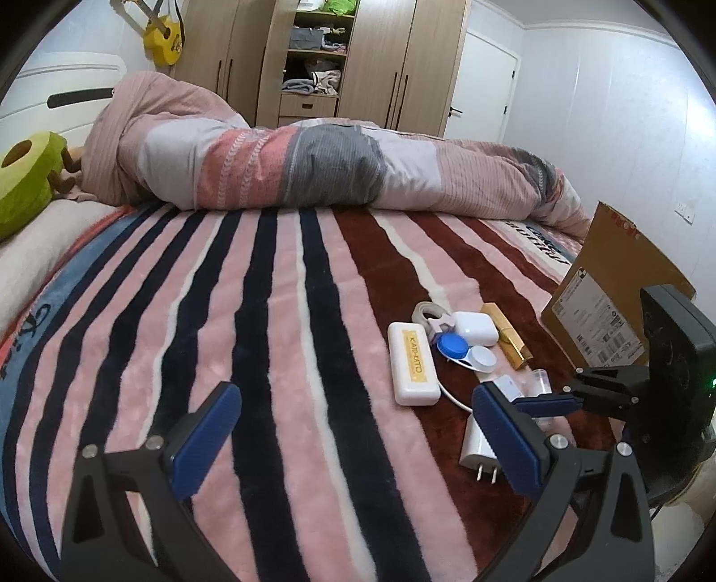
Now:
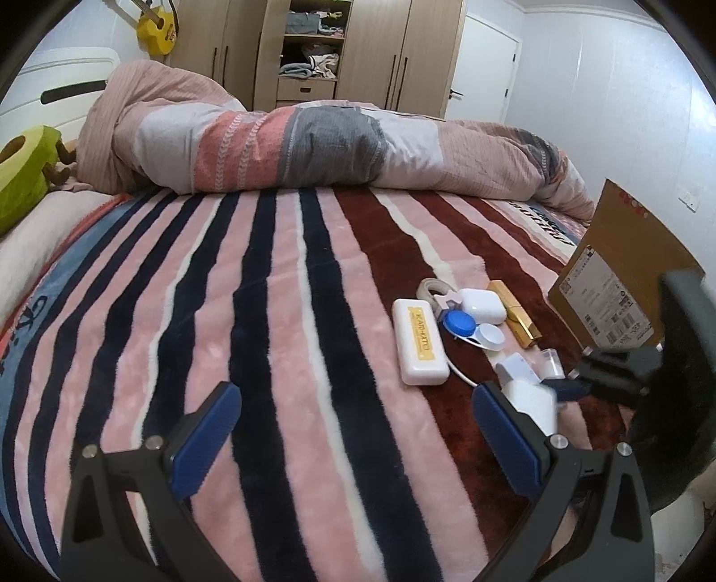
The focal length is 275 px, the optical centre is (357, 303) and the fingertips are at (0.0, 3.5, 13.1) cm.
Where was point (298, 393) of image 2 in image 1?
[296, 410]
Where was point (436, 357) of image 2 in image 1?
[428, 379]
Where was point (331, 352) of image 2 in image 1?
[328, 372]
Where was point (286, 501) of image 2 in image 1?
[283, 510]
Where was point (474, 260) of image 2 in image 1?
[468, 283]
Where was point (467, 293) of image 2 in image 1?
[460, 316]
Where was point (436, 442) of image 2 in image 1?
[427, 459]
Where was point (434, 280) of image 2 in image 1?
[429, 303]
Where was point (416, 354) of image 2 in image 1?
[409, 376]
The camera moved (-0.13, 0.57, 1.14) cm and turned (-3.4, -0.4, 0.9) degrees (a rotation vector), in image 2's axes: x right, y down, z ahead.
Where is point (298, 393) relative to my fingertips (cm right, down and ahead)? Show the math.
Same point in image 1: (296, 410)
Lens distortion: small
Corrected for the turn = (296, 410) rotated by (3.4, 0.4, -0.9) degrees = (301, 392)
Parallax in x = 301 - 298 = 3 px, too small to triangulate
Depth ≈ 17.8 cm
Right of the camera ≈ -4.0 cm
Down from the camera ≈ 6.2 cm
Offset = (right, down, depth) - fingertips = (-4.0, 6.2, 17.8) - (0.0, 3.5, 13.1) = (-4.0, 2.7, 4.7) cm
Between the fingers? no
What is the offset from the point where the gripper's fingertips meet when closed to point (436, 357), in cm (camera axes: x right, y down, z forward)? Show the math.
Same point in image 1: (428, 379)
Lens distortion: small
Corrected for the turn = (428, 379) rotated by (3.4, 0.4, -0.9) degrees = (430, 361)
Parallax in x = 430 - 436 = -6 px, too small to triangulate
Depth ≈ 19.8 cm
Right of the camera ≈ 5.9 cm
Down from the camera ≈ 4.0 cm
Offset = (right, down, depth) - fingertips = (5.9, 4.0, 19.8) - (0.0, 3.5, 13.1) = (5.9, 0.5, 6.7) cm
Between the fingers? no
